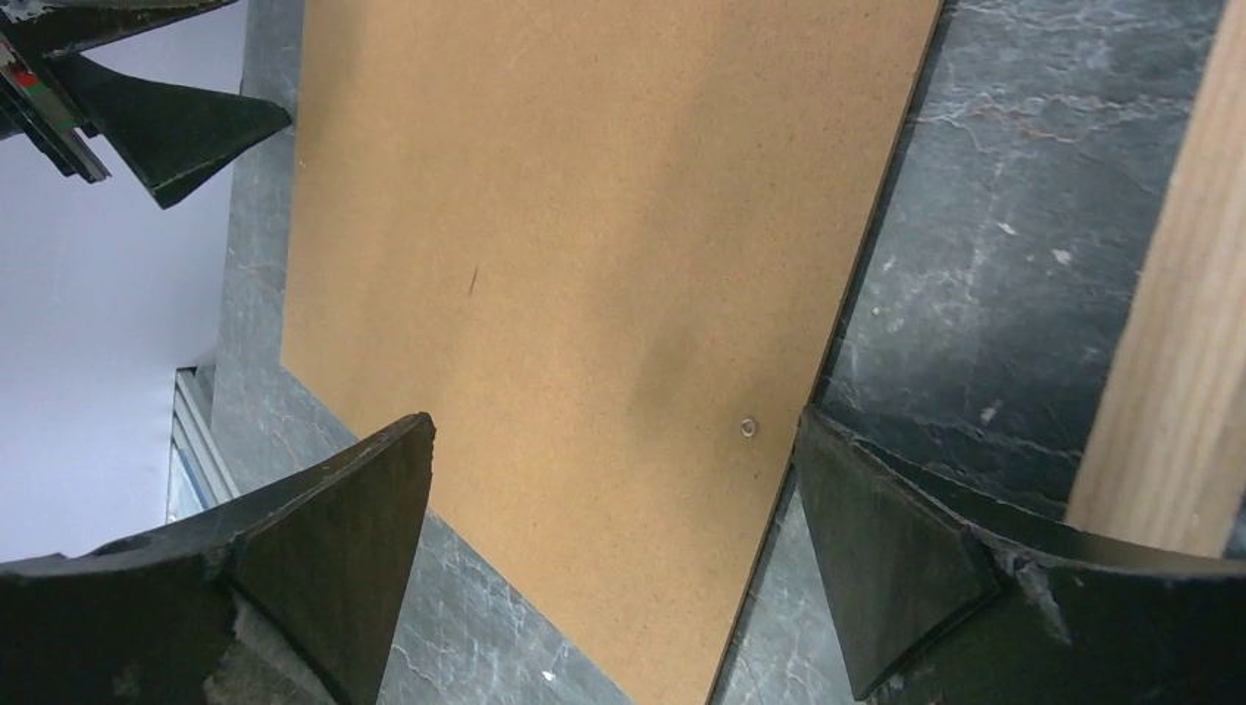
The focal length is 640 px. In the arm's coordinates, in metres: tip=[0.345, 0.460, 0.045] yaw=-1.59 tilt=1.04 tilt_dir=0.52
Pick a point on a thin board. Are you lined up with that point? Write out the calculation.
Thin board: pixel (589, 168)
Going straight down, the gripper lands at: (696, 410)
Offset right in the image ≈ -0.037 m
Offset up in the image ≈ 0.071 m
Image right, in the arm's axes = (cos(yaw), sin(yaw)) = (cos(-1.59), sin(-1.59)) = (-0.019, -1.000)
Image up, in the arm's axes = (-sin(yaw), cos(yaw)) = (1.000, -0.019)
Move = offset right × image right + offset up × image up = -0.037 × (-0.019, -1.000) + 0.071 × (1.000, -0.019) = (0.072, 0.036) m
New position = tip + move = (0.345, 0.460) + (0.072, 0.036) = (0.417, 0.496) m
Distance to move = √(0.072² + 0.036²) = 0.080 m
Lined up (within 0.02 m)? 0.080 ≥ 0.02, so no
